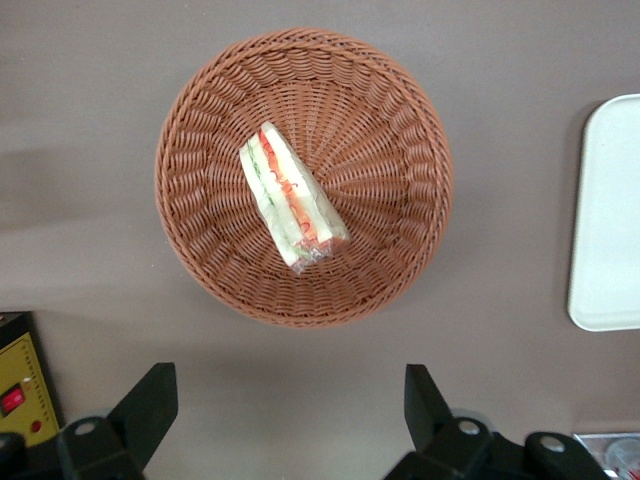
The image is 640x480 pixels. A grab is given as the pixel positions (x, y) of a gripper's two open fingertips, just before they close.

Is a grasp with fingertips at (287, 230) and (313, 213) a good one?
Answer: No

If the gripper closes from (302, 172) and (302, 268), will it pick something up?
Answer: No

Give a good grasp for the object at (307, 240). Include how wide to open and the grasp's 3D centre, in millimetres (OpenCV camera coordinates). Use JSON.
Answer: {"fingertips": [[270, 243], [330, 199]], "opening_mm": 67, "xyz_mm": [-20, -20, 340]}

